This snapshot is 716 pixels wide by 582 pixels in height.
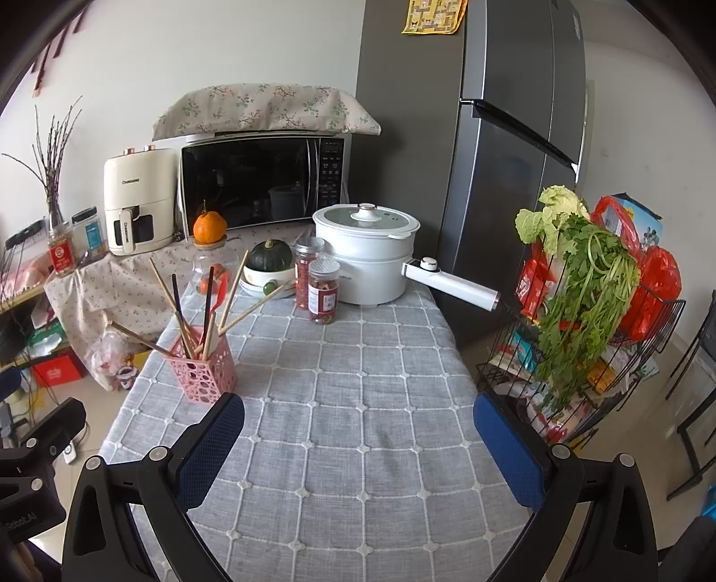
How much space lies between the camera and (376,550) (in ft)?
0.696

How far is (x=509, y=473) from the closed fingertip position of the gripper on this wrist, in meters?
0.078

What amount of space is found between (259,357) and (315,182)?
0.502 meters

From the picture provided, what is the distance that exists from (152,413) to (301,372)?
0.260 meters

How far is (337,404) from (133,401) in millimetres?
346

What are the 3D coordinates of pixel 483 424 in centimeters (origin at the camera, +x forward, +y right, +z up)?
(9.6, 4.9, -4.4)

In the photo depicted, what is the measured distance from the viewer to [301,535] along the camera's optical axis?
223 mm

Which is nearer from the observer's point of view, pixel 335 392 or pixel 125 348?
pixel 335 392

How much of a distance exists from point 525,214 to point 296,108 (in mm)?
579

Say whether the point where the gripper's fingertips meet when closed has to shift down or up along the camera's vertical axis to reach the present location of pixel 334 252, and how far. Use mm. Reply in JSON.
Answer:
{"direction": "up", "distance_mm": 160}

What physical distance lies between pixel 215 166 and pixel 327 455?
2.168 feet

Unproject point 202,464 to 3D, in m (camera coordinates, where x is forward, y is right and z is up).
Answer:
(0.068, -0.051, -0.048)

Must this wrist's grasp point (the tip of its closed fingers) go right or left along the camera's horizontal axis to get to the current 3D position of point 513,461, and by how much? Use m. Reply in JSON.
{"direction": "right", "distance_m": 0.049}

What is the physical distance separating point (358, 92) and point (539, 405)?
1.142 metres

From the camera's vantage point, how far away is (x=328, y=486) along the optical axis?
28.1cm

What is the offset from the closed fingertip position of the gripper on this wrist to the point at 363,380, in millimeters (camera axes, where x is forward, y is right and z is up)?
(305, 4, -68)

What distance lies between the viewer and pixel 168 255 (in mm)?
621

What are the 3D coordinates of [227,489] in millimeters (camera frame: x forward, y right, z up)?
(254, -159, -208)

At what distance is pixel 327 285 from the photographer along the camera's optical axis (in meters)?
0.498

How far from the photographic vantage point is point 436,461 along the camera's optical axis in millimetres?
314

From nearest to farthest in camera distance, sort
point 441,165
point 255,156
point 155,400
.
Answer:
point 155,400 < point 255,156 < point 441,165

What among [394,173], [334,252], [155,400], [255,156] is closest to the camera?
[155,400]

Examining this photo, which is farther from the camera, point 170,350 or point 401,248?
point 401,248

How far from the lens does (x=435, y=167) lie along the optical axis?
64.1cm

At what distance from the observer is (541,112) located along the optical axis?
543 mm

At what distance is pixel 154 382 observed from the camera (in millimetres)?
364
